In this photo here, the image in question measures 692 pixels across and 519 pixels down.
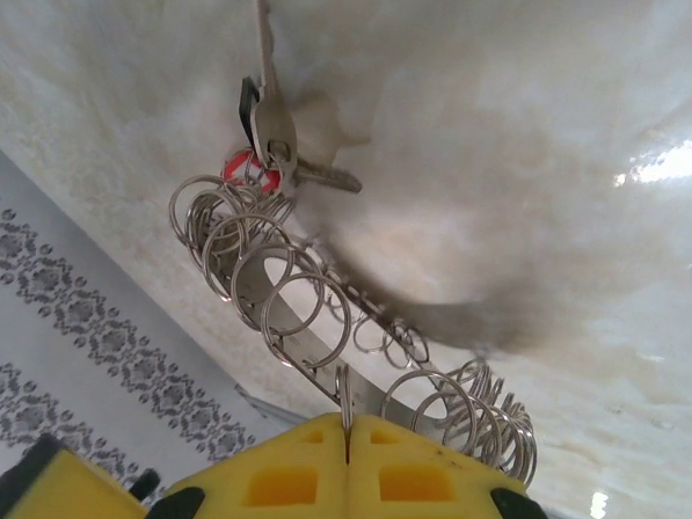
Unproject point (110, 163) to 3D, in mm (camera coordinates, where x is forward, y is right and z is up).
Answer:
(333, -172, 70)

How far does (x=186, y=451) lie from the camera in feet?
2.232

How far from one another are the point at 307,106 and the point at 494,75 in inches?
2.78

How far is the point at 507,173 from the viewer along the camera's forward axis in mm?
131

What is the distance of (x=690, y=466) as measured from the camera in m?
0.174

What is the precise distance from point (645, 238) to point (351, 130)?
0.094 m

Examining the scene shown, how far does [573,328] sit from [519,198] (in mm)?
57

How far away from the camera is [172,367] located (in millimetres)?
678

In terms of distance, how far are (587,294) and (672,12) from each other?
0.085 metres

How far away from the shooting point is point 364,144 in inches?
6.23

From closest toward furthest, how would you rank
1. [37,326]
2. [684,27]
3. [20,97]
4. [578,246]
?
[684,27], [578,246], [20,97], [37,326]

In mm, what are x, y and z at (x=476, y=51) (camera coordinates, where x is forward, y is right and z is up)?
(112, 32, 51)

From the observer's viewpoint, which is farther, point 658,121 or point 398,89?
point 398,89

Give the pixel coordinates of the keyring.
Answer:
[310,350]

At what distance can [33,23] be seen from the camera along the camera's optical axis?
24.8 centimetres

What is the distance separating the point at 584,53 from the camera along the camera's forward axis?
9.8 centimetres

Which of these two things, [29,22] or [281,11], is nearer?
[281,11]

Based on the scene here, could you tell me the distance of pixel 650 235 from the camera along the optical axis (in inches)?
4.63
